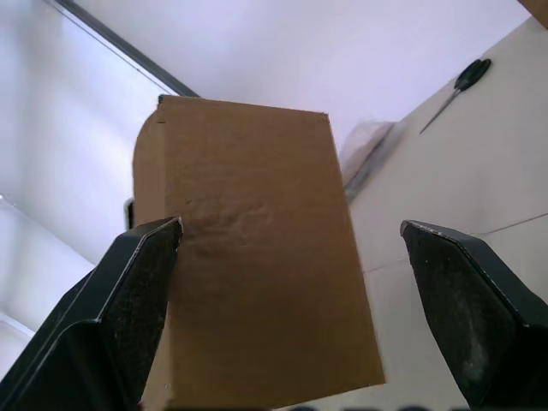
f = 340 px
Q: Give the 3D distance separating the box at column 256, row 256 and the point at column 229, row 147. In cm, please.
A: roughly 3.7 cm
Q: The box at column 256, row 256 is how far from the camera? In cm, please.
A: roughly 10.2 cm
Q: The point at column 471, row 98 is how far from the camera? In cm, please.
A: roughly 46.1 cm
Q: distance from camera to the point at column 335, row 183? In cm, please.
A: roughly 12.2 cm
Q: What's the depth of the point at column 229, row 147 in this frame? In cm, please.
A: roughly 11.1 cm
